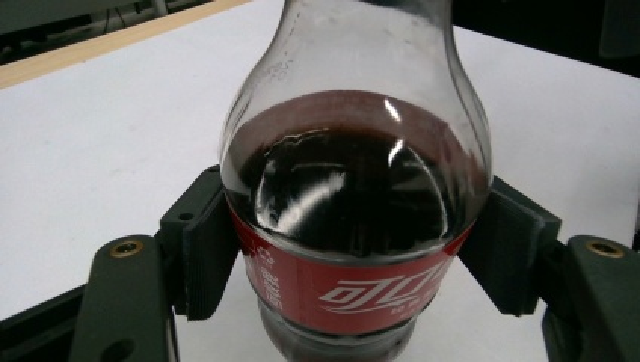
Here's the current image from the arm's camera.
The spot at pixel column 600, row 260 appears at a camera distance of 6.4 cm.
Looking through the camera, the spot at pixel column 110, row 196 is about 22.4 cm away.
Comparing the spot at pixel column 240, row 236 with the spot at pixel column 255, row 29, the object at greater depth is the spot at pixel column 255, row 29.
From the camera's viewpoint, the closer of the spot at pixel column 275, row 323 and the spot at pixel column 328, row 79 is the spot at pixel column 328, row 79.
